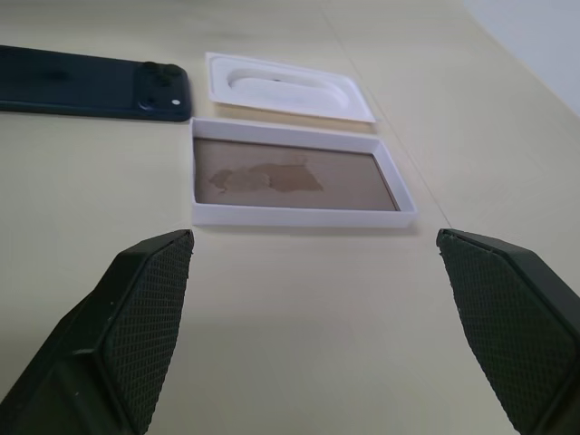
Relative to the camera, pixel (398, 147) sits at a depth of 0.340 m.
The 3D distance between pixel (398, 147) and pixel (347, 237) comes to 0.135 m.
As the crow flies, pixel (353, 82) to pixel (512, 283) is 0.366 m.
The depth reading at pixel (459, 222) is 0.288 m.
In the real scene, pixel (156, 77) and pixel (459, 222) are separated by 0.290 m, point to point.
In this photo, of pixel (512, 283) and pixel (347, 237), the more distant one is pixel (347, 237).
